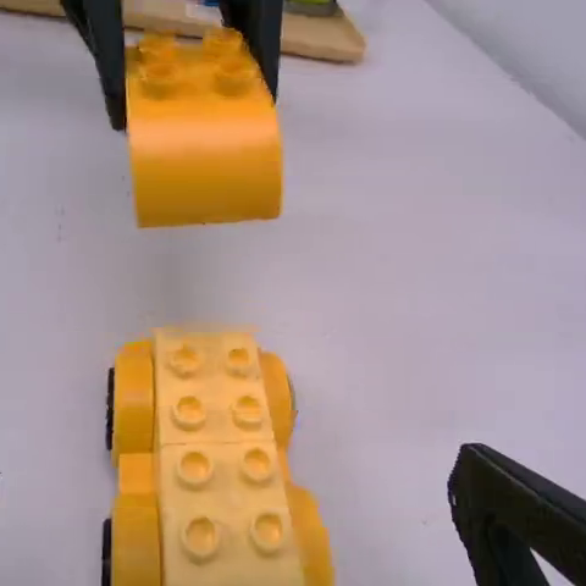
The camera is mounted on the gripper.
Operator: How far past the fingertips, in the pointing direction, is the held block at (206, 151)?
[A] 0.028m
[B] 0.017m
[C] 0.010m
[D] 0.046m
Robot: [A] 0.028m
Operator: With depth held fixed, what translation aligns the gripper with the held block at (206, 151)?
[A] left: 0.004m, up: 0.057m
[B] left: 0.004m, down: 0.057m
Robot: [A] left: 0.004m, up: 0.057m
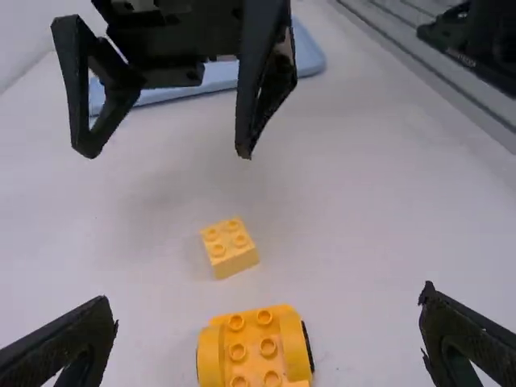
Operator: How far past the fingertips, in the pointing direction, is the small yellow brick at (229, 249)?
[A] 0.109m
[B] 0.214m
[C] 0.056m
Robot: [A] 0.109m
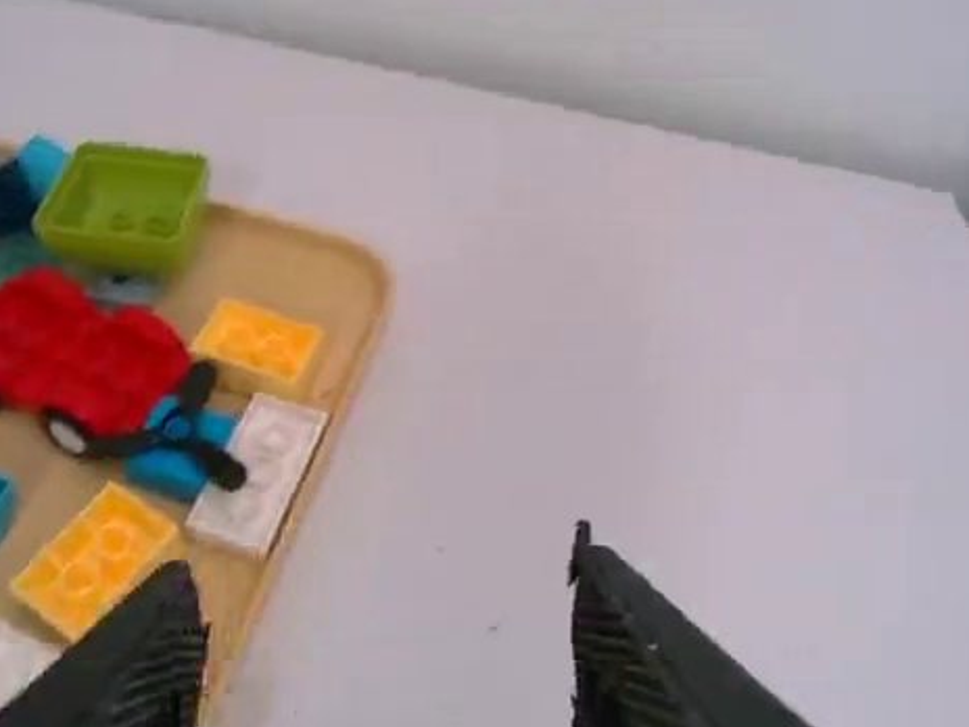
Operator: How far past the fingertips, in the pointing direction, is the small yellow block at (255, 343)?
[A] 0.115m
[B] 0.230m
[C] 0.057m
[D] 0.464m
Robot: [B] 0.230m
